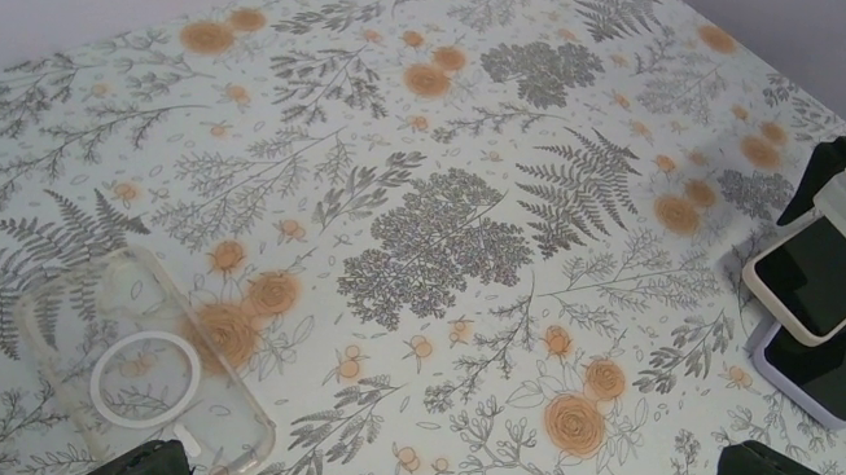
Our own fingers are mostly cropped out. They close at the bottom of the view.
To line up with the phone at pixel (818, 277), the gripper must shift right.
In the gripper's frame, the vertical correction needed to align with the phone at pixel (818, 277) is 11.4 cm down.
